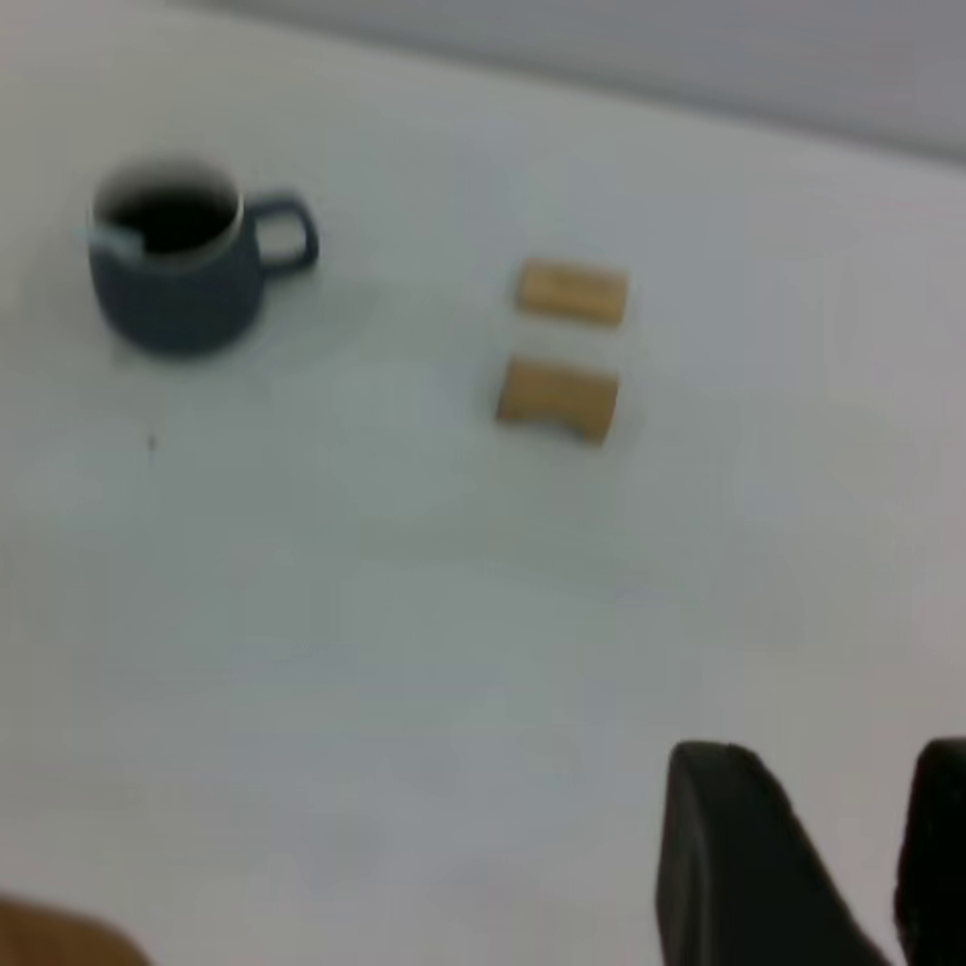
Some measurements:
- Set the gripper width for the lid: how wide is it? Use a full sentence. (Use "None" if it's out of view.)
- None
